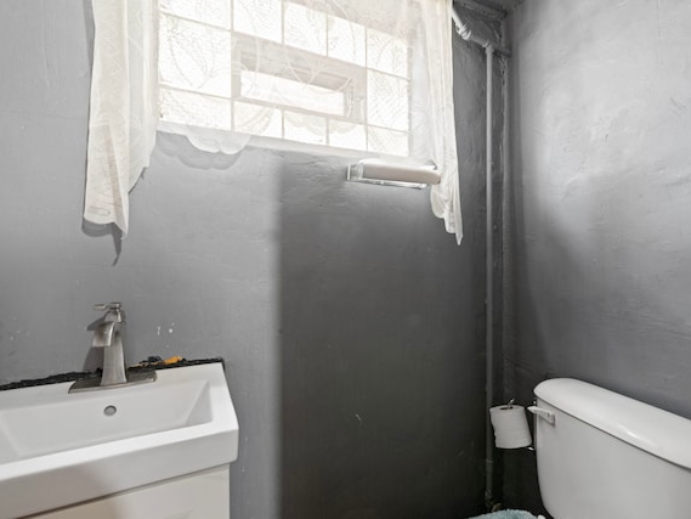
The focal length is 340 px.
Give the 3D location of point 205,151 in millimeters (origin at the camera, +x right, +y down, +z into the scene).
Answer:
(-392, -304, 969)

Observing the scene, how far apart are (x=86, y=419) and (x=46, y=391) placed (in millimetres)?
125

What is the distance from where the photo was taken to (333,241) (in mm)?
1130

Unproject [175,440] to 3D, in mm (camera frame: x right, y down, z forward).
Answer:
(-292, 311, 595)

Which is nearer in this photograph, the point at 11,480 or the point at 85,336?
the point at 11,480

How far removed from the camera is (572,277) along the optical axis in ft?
3.76

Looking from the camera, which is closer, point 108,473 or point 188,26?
point 108,473

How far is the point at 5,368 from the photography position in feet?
2.65

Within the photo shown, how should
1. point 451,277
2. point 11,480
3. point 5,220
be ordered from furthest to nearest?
point 451,277
point 5,220
point 11,480

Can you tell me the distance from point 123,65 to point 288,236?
0.59 m

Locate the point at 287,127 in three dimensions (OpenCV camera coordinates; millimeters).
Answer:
(-174, -395, 1029)

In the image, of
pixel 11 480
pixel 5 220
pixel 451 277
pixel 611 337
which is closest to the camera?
pixel 11 480

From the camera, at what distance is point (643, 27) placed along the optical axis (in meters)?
0.97

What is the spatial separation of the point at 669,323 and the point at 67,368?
155cm

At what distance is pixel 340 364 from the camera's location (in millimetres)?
1145

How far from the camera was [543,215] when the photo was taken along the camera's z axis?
1.25 meters

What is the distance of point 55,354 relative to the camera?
2.77 ft

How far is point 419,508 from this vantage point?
126cm

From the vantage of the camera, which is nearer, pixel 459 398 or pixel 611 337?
pixel 611 337

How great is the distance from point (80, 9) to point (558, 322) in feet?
5.48

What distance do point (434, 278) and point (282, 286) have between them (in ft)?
1.88

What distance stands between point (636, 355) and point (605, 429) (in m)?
0.27

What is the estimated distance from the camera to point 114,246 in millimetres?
895
